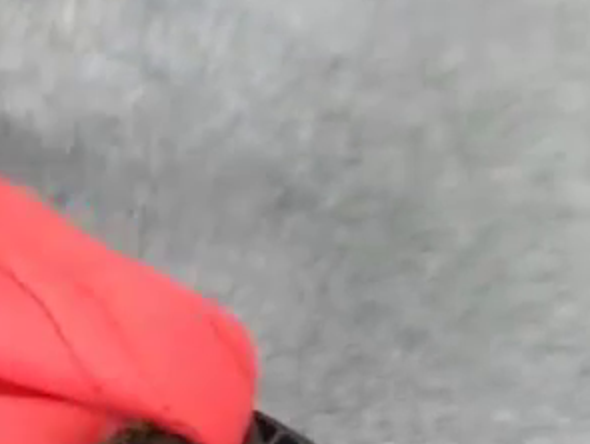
### distance camera pixel [555, 111]
Measure in inches.
16

### From where this photo was taken, how far away is pixel [209, 277] in inches?
13

### Please tell me the depth of pixel [447, 5] as seen from the camera. Measure in inches.
16

### Which is the far one, pixel [579, 437] or pixel [65, 131]?
pixel [579, 437]

### What's the z-distance of pixel [415, 405] from the camera in inches?
14

### Using depth, how far is pixel [579, 437] from pixel [415, 405] in inches?
3

### Measure the straight-line distance from pixel [65, 131] to pixel [555, 111]. Measure in inches.
9

